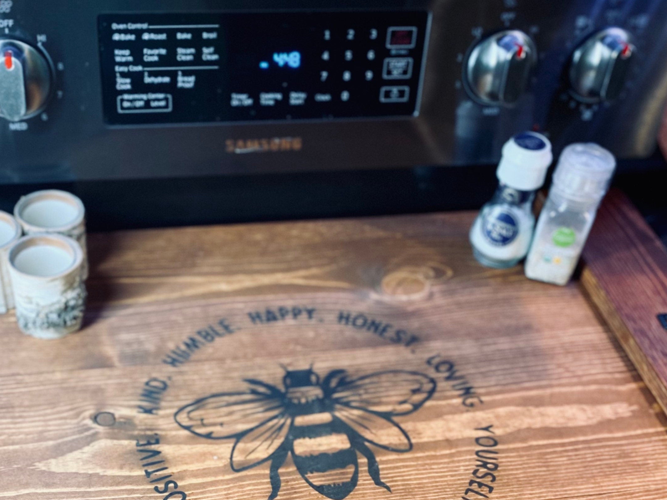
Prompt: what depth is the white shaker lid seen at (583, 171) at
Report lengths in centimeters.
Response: The white shaker lid seen at (583, 171) sits about 109.1 cm away.

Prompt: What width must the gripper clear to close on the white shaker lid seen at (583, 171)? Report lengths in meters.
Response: Just about 0.051 m.

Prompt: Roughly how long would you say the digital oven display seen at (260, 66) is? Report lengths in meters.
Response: Roughly 0.261 m at its longest.

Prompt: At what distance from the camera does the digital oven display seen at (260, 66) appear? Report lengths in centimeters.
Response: 109.9 cm.

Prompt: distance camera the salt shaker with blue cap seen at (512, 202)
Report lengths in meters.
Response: 1.162 m from the camera.

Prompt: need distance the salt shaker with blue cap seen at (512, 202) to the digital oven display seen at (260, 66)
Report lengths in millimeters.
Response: Best guess: 249 mm.

